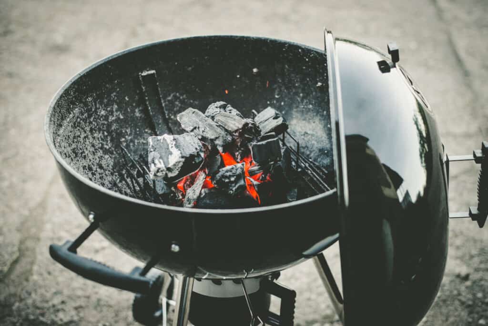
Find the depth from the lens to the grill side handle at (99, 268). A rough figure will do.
90 cm

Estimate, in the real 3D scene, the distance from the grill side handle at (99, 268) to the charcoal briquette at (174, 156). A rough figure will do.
27 cm

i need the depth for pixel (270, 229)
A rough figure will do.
85 cm

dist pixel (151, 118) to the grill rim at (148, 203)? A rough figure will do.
50 cm

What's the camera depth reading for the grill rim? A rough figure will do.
84 cm

